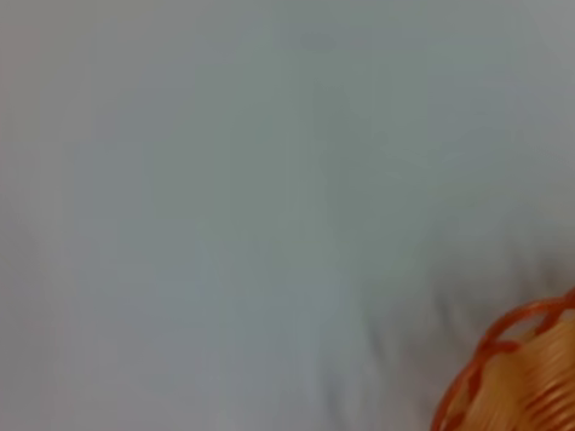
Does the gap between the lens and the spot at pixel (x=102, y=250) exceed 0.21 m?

yes

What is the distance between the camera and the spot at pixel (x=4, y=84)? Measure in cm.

28 cm

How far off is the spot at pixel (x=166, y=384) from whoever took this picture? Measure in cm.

27 cm

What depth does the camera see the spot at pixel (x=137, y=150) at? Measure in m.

0.27 m

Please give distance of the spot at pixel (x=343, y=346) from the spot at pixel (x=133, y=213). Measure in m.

0.09 m

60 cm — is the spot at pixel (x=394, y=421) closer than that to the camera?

yes

